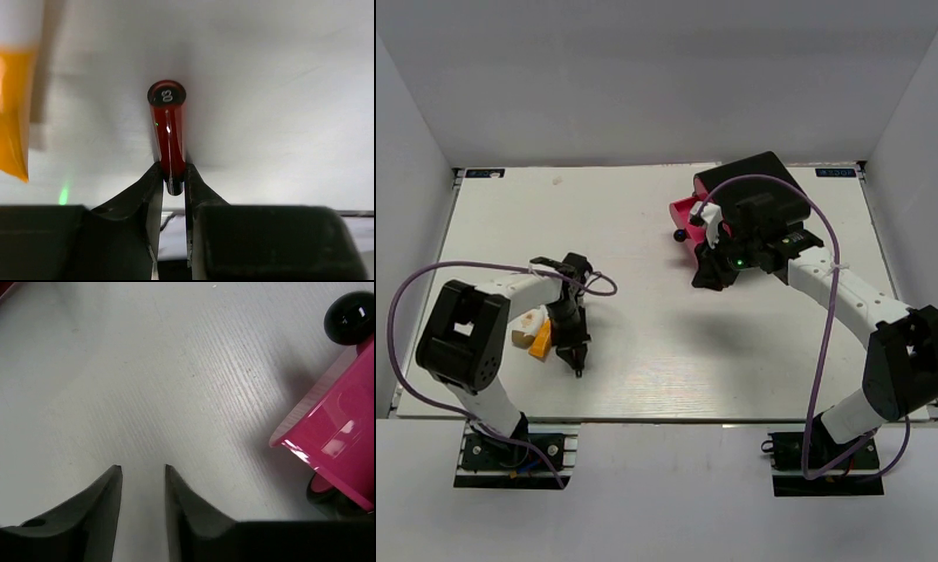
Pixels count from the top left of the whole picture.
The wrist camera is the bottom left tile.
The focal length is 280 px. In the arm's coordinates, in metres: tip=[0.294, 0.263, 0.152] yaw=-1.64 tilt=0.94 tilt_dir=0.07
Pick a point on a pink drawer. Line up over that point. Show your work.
Pink drawer: pixel (339, 443)
Where the gripper would land: (174, 462)
Error right in the picture: about 0.115 m
Error up in the picture: about 0.016 m
Picture right, in the arm's axes = (cos(yaw), sin(yaw)) = (cos(-1.64), sin(-1.64)) = (-0.069, -0.998)
Picture up, in the arm's axes = (-sin(yaw), cos(yaw)) = (0.998, -0.069)
Move = error right * picture right + error up * picture up = 0.115 * (-0.069, -0.998) + 0.016 * (0.998, -0.069) = (0.008, -0.116) m
Target = tip + move = (0.294, 0.263) + (0.008, -0.116) = (0.302, 0.147) m
Length of the move = sqrt(0.008^2 + (-0.116)^2) = 0.116 m
Lined up already (within 0.02 m)? 0.116 >= 0.02, so no
